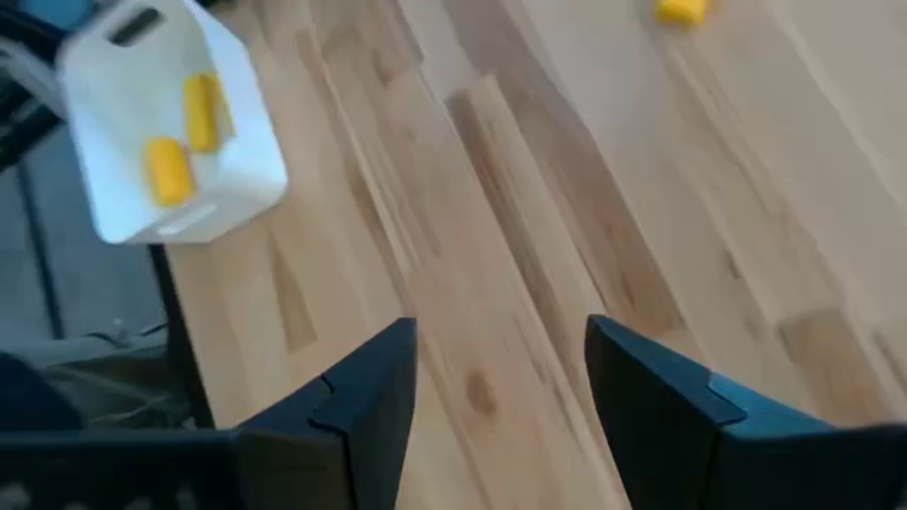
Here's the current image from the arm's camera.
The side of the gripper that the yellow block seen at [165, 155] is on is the left.
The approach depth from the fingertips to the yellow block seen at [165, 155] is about 329 millimeters.
